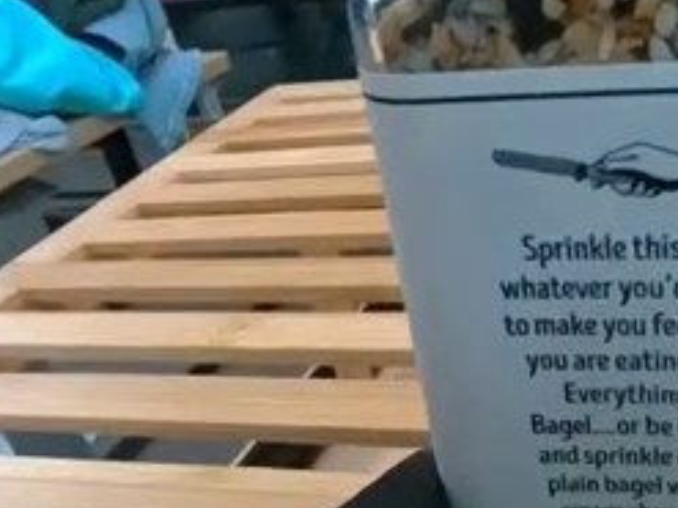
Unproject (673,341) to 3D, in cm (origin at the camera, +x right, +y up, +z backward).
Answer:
(3.0, -0.8, -7.5)

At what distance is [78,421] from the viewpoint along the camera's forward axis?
0.597 ft

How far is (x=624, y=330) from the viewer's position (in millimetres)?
76

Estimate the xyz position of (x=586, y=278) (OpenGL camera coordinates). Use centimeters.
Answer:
(2.1, -0.2, -7.5)

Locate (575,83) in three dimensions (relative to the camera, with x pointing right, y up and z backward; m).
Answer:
(0.019, 0.013, -0.069)

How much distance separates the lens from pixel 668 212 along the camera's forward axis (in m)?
0.070

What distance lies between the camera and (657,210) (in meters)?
0.071

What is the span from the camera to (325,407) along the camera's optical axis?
0.537ft

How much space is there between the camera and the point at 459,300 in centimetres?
8.1

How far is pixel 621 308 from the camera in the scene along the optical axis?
7.5 cm

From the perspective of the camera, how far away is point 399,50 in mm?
74

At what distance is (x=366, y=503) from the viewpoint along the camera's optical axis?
8.6cm
